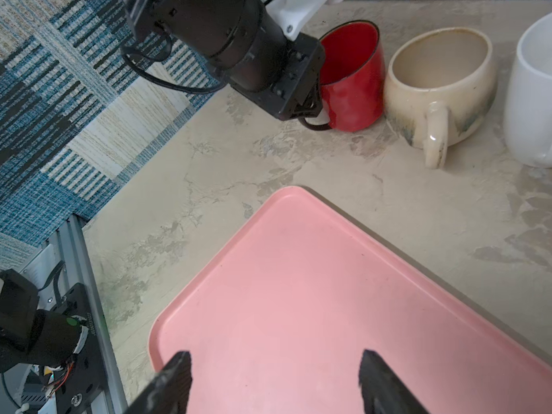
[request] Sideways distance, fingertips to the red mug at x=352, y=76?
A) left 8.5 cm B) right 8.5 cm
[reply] B) right 8.5 cm
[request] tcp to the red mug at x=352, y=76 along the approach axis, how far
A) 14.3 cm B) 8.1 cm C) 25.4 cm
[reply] C) 25.4 cm
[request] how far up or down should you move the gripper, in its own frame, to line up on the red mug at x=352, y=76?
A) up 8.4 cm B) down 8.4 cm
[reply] A) up 8.4 cm
